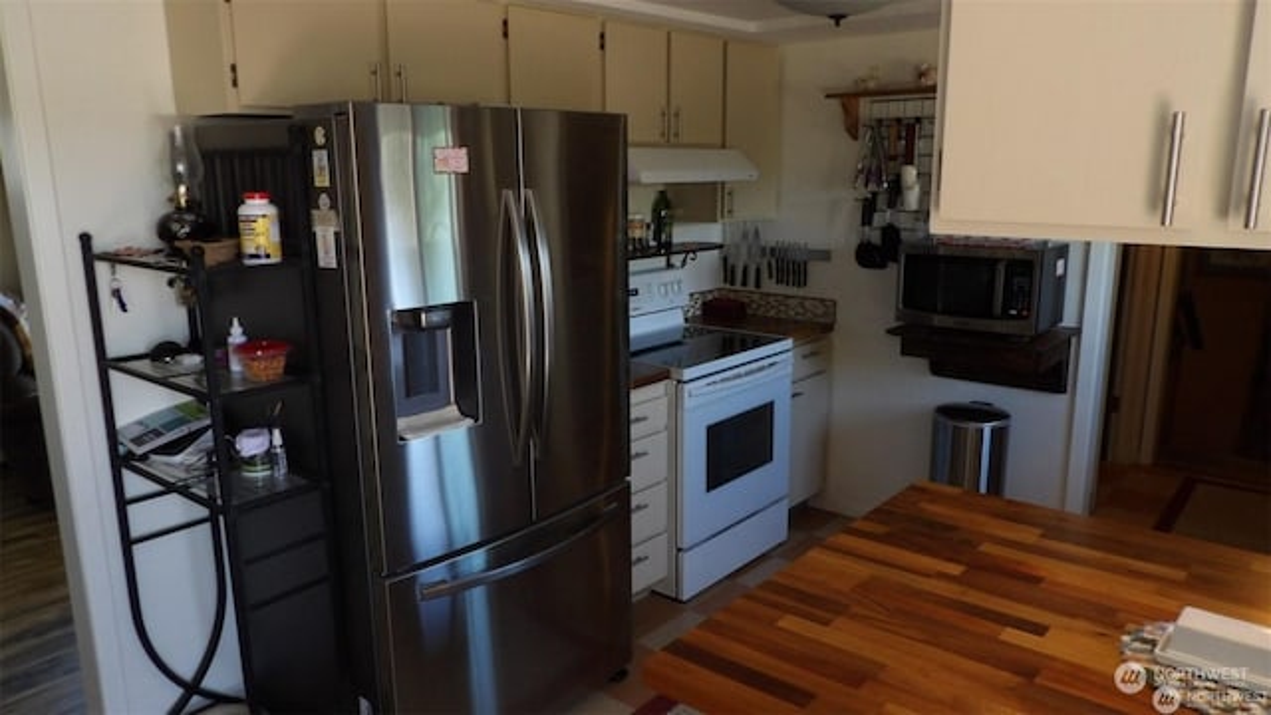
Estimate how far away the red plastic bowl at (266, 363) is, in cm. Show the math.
Edges: (234, 351), (290, 351)
Actual size ≈ 13.9 cm
Size in pixels = 290 - 234 = 56 px
Focal length ≈ 880 px
Distance from the camera = focal length * actual size / size in pixels = 880 * 13.9 / 56 = 218.4 cm
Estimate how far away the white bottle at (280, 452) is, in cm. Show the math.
Edges: (274, 427), (281, 477)
Actual size ≈ 13.5 cm
Size in pixels = sqrt((281 - 274)^2 + (477 - 427)^2) = 50 px
Distance from the camera = focal length * actual size / size in pixels = 880 * 13.5 / 50 = 237.6 cm
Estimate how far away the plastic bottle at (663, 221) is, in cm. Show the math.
Edges: (662, 188), (662, 251)
Actual size ≈ 27.1 cm
Size in pixels = 251 - 188 = 63 px
Distance from the camera = focal length * actual size / size in pixels = 880 * 27.1 / 63 = 378.5 cm
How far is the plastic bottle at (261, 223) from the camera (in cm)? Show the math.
Edges: (255, 191), (262, 264)
Actual size ≈ 17.5 cm
Size in pixels = sqrt((262 - 255)^2 + (264 - 191)^2) = 73 px
Distance from the camera = focal length * actual size / size in pixels = 880 * 17.5 / 73 = 211.0 cm
